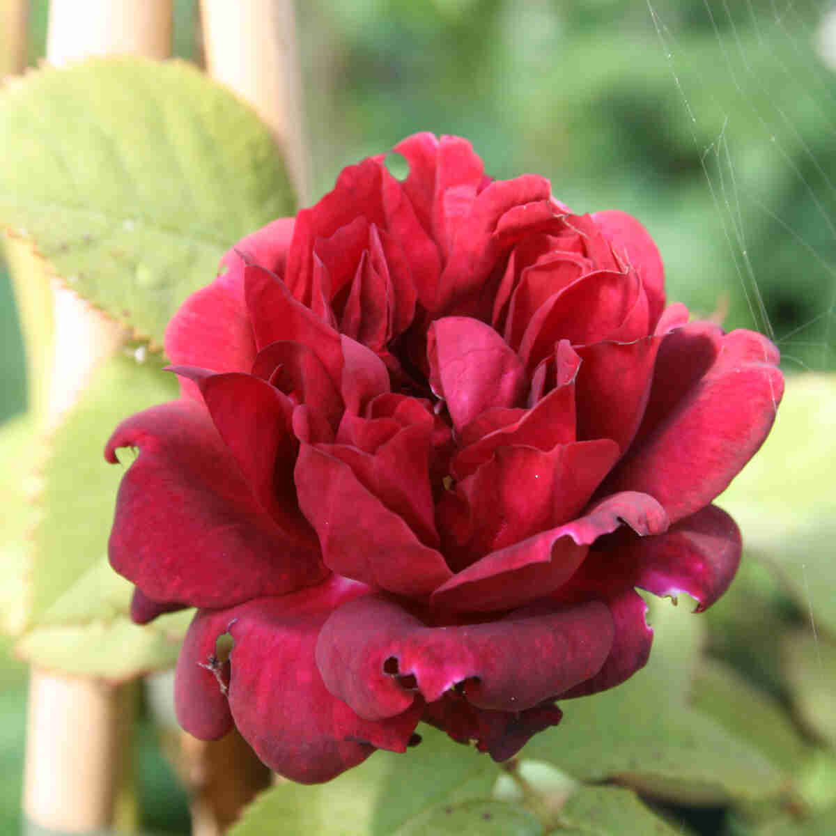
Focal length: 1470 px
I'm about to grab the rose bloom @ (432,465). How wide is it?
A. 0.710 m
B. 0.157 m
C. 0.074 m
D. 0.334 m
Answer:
C. 0.074 m
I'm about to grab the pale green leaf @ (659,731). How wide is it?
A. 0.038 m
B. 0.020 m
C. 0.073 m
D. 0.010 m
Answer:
A. 0.038 m
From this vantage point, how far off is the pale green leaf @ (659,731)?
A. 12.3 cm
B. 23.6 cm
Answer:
B. 23.6 cm
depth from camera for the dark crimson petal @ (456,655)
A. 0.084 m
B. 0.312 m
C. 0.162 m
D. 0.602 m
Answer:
C. 0.162 m
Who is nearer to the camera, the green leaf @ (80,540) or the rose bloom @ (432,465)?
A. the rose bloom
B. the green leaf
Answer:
A. the rose bloom
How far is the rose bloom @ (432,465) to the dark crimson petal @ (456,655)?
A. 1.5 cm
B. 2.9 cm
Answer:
B. 2.9 cm
